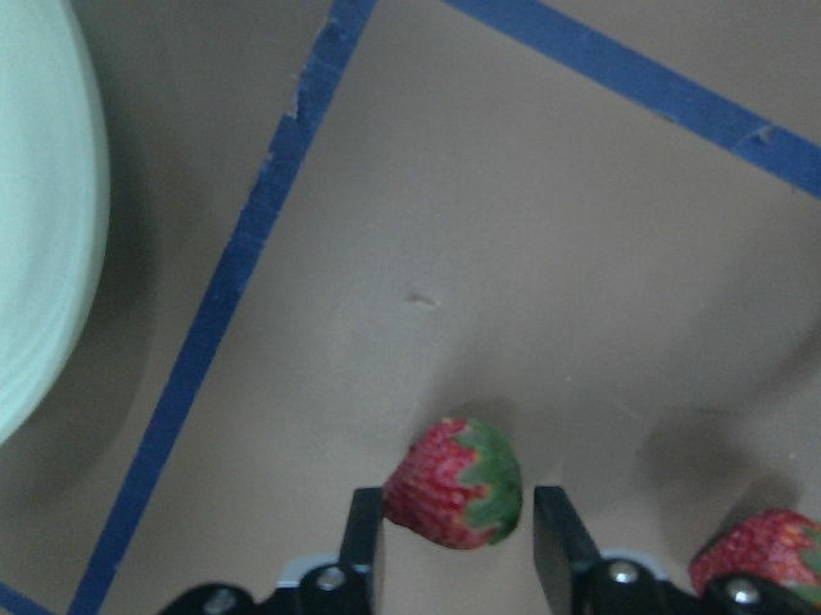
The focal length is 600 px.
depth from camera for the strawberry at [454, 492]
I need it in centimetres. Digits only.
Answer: 14.1
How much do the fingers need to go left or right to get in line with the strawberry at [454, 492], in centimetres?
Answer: left: 0.2
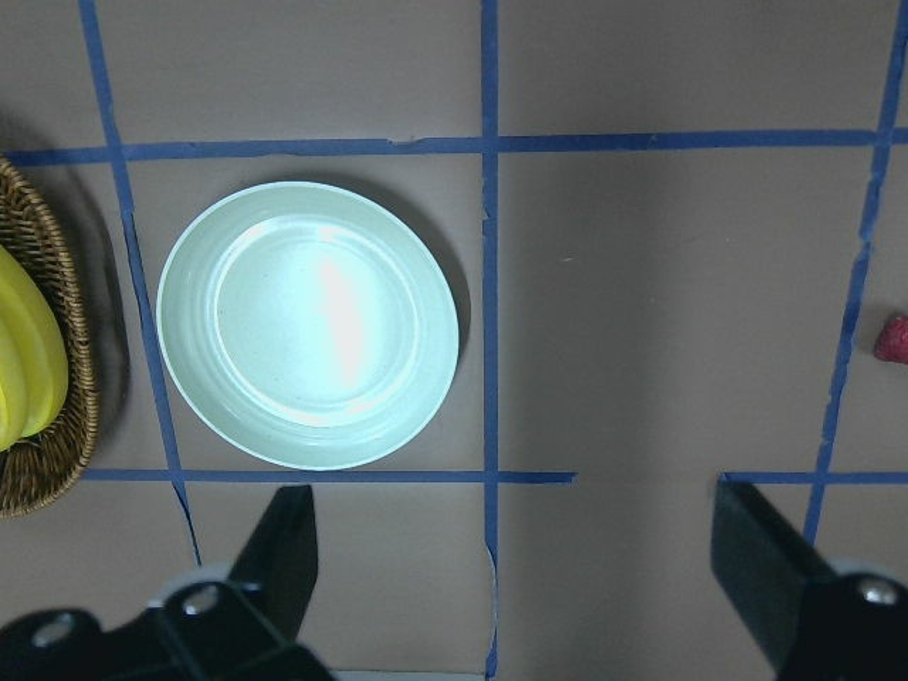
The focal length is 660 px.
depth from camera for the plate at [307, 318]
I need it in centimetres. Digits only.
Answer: 44.5
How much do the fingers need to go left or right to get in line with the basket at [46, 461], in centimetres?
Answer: left: 32.0
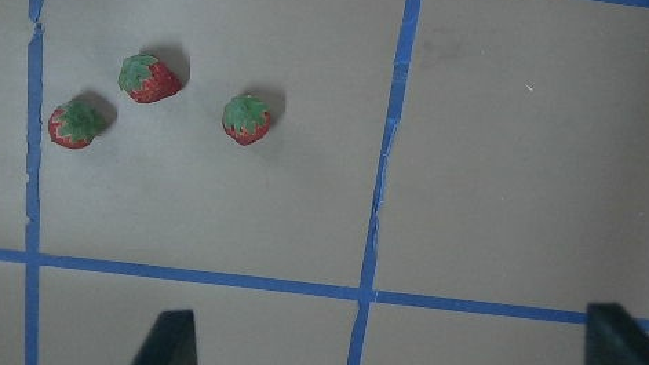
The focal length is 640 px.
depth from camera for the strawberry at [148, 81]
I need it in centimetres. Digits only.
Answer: 39.8
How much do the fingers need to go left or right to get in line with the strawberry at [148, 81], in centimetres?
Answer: left: 13.3
